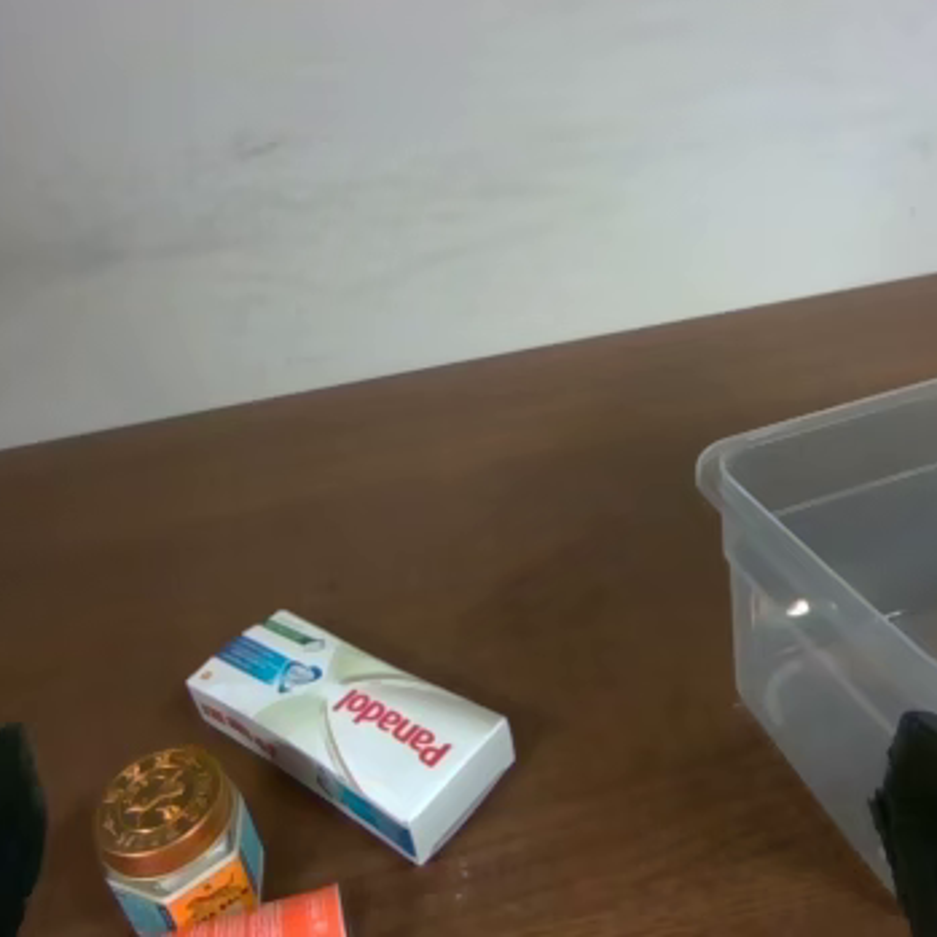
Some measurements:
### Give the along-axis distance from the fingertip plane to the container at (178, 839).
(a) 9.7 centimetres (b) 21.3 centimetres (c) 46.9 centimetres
(a)

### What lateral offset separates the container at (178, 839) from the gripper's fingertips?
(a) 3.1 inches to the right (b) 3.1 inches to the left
(b)

